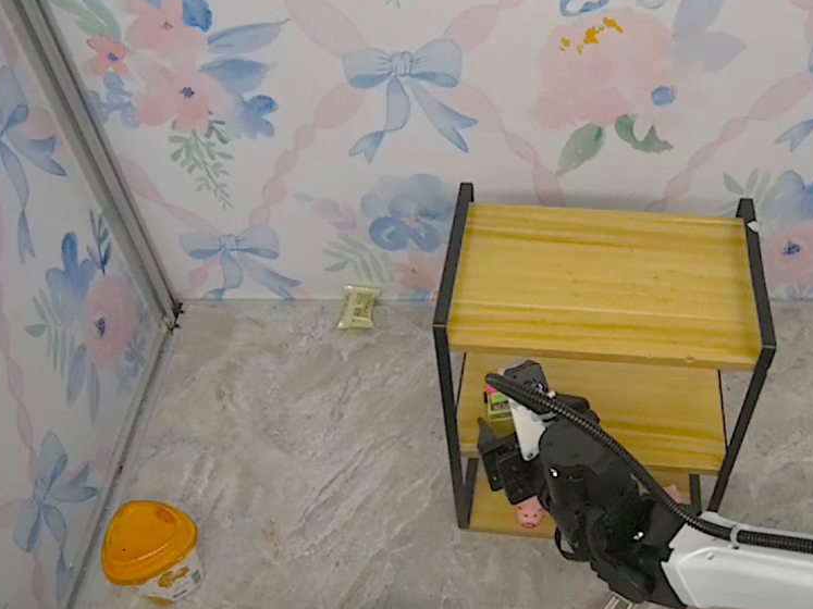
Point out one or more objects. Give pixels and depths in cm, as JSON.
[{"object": "wooden three-tier shelf", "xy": [664, 320], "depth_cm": 74.6}, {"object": "orange lid plastic jar", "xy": [149, 546], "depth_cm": 85.4}, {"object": "small green packet", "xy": [357, 312], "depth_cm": 119.9}]
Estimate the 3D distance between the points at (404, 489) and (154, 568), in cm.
30.2
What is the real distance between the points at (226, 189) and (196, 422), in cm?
31.8
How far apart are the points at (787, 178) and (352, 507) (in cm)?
71.9
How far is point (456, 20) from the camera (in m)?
0.931
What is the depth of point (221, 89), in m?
0.995
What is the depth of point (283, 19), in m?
0.928
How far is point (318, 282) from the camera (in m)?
1.223
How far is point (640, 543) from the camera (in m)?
0.664
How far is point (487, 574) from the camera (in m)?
0.957
